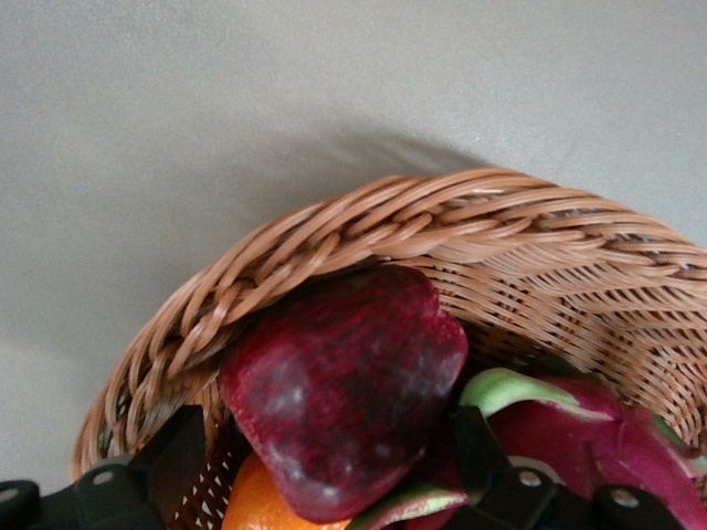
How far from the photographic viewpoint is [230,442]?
18.8 centimetres

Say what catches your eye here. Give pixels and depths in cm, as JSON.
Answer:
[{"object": "small orange fruit", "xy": [262, 506], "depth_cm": 15.1}]

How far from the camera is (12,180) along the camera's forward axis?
0.157m

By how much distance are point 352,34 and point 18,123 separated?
12.3cm

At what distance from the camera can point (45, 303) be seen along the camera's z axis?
17.6 cm

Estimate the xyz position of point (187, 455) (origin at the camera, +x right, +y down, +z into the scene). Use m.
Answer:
(-0.054, 0.059, 0.135)

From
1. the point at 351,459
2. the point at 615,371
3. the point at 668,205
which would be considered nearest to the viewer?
the point at 351,459

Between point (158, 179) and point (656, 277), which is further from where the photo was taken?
point (158, 179)

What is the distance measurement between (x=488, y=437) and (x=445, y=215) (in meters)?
0.067

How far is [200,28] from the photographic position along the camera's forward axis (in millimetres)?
147

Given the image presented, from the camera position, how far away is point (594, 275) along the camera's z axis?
15.3 cm

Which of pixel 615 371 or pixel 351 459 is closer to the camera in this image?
pixel 351 459

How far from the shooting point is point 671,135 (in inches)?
7.20

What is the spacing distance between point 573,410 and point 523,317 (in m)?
0.054

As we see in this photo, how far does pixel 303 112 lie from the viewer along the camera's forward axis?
0.161 metres

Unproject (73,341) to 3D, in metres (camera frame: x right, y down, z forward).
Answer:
(-0.122, 0.031, 0.183)

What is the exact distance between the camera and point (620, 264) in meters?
0.135

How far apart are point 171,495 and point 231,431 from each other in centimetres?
6.4
